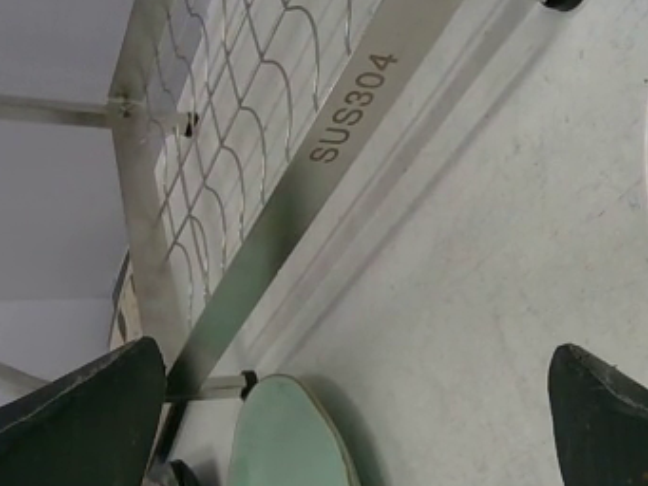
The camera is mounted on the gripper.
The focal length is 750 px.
Which object, pixel (135,141) or pixel (396,46), has more distance to the camera? Answer: Pixel (135,141).
Which object, pixel (588,228) or pixel (468,147), has more distance to the camera? Answer: Pixel (468,147).
Tell me how far into the scene pixel (325,105) sits, measured from the camera. Answer in mm. Answer: 302 millimeters.
Based on this photo, what's the distance between pixel (588,228) and pixel (325,166) (mm)? Answer: 119 millimeters.
Along the viewing direction, how far away is pixel (479,40) (mm)? Answer: 333 millimeters.
